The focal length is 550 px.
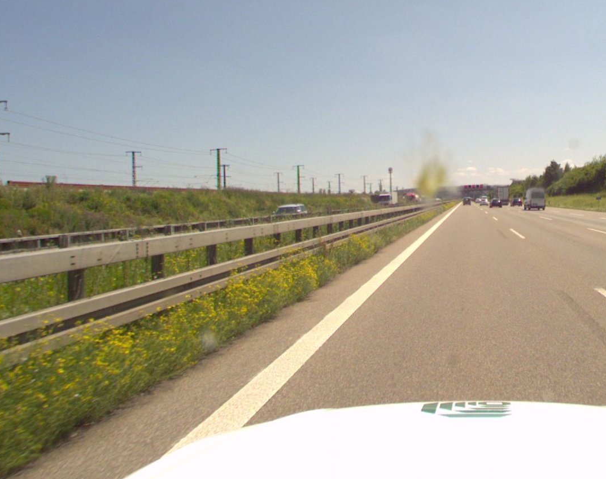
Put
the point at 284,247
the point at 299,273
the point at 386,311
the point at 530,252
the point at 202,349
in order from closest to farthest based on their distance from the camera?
the point at 202,349
the point at 386,311
the point at 299,273
the point at 284,247
the point at 530,252

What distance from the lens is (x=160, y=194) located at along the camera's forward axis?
58.0 metres

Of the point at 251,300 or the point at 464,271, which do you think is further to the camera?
the point at 464,271

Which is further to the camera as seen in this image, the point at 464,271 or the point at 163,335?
the point at 464,271

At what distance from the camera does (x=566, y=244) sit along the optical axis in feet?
52.9

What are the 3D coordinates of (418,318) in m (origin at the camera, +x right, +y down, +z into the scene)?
(1.49, 1.01, 6.97)

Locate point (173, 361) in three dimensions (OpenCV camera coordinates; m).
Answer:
(-1.04, 1.04, 5.46)

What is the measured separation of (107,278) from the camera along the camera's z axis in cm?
798

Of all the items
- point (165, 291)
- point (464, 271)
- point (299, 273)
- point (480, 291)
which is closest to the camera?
point (165, 291)

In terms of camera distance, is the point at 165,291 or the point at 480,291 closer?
the point at 165,291

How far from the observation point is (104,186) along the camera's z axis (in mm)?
59188

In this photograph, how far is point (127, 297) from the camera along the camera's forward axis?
578 cm

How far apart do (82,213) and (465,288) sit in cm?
3816

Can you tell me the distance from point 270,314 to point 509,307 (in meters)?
3.20

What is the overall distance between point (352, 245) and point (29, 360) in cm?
919

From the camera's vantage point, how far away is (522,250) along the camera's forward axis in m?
14.9

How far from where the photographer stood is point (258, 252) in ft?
33.3

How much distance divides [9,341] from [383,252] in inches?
482

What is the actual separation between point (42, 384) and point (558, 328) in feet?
15.7

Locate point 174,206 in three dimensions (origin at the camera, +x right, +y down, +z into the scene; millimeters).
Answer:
(-11197, -3248, 57008)

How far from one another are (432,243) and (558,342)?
13275mm

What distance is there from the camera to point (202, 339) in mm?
5745

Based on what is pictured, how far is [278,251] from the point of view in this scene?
9511 mm
